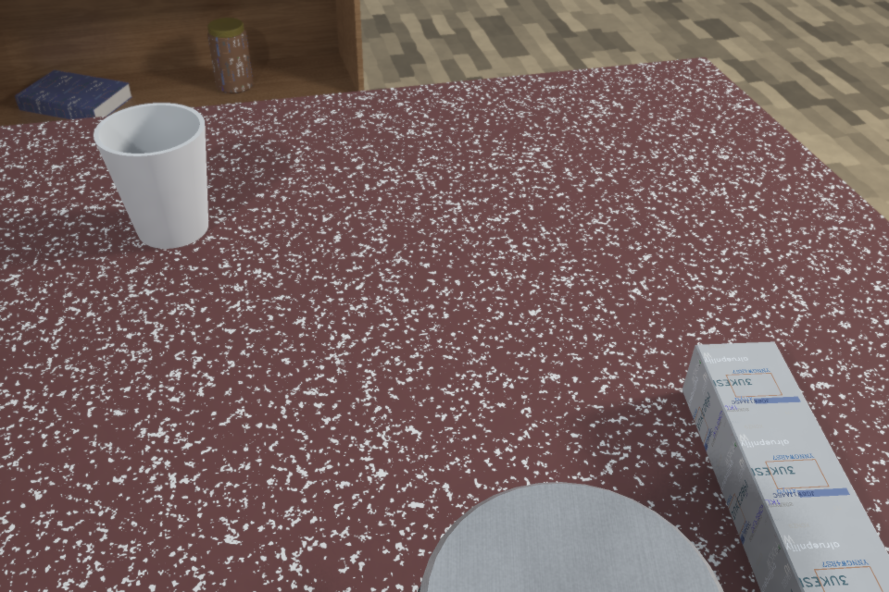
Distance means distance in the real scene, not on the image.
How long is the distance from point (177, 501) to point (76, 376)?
4.45 inches

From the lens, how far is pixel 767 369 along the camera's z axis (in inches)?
17.02

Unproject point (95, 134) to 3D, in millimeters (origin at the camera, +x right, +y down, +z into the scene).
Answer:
(-216, -100, 521)

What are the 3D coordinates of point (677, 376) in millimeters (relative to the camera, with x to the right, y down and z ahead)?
(133, 46, 478)

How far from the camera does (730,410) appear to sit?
41.0cm

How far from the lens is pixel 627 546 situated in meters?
0.217

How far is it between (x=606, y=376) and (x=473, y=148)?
0.259 metres

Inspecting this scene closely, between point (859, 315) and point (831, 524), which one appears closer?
point (831, 524)

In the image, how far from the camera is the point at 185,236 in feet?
1.831

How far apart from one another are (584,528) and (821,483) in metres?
0.207

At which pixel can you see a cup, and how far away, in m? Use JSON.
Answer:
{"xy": [162, 177], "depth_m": 0.518}

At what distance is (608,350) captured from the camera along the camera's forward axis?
1.619 feet

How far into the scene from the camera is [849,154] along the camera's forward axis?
218.9cm

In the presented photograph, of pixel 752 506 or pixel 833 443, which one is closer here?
pixel 752 506

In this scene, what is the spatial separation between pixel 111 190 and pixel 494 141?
29.4cm

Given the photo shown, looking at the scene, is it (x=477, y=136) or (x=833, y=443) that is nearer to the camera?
(x=833, y=443)

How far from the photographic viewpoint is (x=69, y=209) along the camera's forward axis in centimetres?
59.3

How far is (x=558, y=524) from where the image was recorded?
0.222 m
